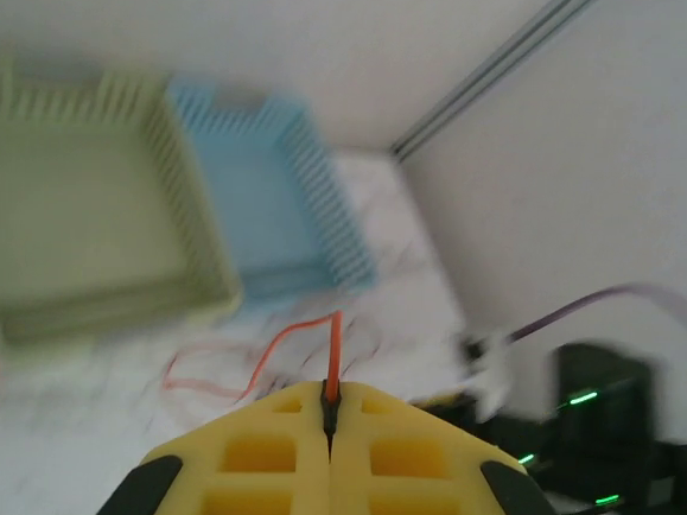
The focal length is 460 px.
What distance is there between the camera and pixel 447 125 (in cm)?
87.2

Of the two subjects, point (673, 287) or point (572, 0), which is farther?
point (572, 0)

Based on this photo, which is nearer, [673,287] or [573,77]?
[673,287]

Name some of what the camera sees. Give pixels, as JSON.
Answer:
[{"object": "red-orange wire", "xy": [335, 350]}]

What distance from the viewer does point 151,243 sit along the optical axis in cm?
51.6

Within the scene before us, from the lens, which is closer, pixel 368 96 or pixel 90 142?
pixel 90 142

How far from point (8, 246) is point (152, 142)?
7.73 inches

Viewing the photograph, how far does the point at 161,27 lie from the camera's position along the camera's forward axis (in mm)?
475

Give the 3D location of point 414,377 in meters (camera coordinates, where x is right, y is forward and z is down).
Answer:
(0.105, 0.685, 0.178)

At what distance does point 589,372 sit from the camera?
1.068 ft

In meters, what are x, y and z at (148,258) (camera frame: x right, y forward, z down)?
(-0.217, 0.507, 0.001)

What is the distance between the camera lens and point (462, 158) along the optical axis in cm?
86.1

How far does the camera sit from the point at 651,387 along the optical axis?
0.31 metres

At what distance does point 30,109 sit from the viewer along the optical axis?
0.47 meters

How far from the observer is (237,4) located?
0.48 m

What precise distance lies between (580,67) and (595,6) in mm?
81

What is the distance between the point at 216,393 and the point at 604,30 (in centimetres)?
71.5

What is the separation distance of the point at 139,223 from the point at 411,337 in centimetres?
42.4
